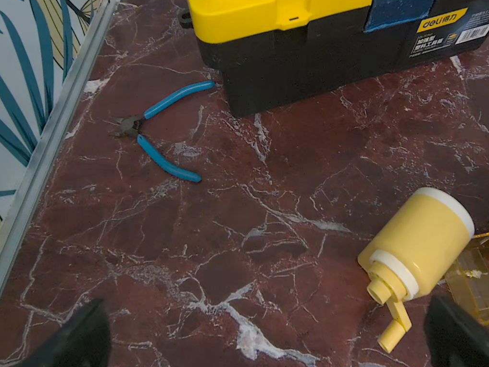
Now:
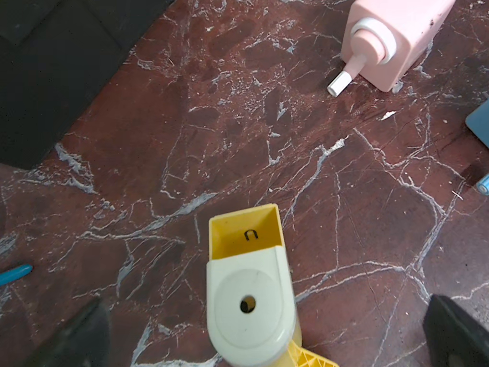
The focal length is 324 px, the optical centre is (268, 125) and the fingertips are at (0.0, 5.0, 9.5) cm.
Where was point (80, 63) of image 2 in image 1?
[315, 74]
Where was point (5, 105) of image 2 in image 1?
[267, 72]
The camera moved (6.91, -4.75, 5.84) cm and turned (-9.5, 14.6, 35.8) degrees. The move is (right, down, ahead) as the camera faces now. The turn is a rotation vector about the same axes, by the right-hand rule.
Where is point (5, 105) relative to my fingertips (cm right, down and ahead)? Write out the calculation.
In image 1: (267, 72)
Lens distortion: small
Corrected for the turn = (267, 72) rotated by (9.5, -14.6, -35.8) degrees = (135, 53)
Parallax in x = 135 - 5 = 130 px
Pixels from centre = 135 - 268 = -133 px
Depth = (focal length * move right - pixels from centre * move ahead) / parallax = (324 * 6.91 - (-133) * 5.84) / 130 = (2238.84 - (-776.72)) / 130 = 3015.56 / 130 = 23.2 cm
Right of the camera = (x - centre x) * depth / focal length = (5 - 268) * 23.2 / 324 = -18.8 cm
Down from the camera = (y - centre y) * depth / focal length = (105 - 125) * 23.2 / 324 = -1.4 cm
Offset = (right, down, depth) - fingertips = (-18.8, -1.4, 23.2) - (0.0, 5.0, 9.5) = (-18.8, -6.4, 13.7) cm
Would closing now pinch that exact spot? no
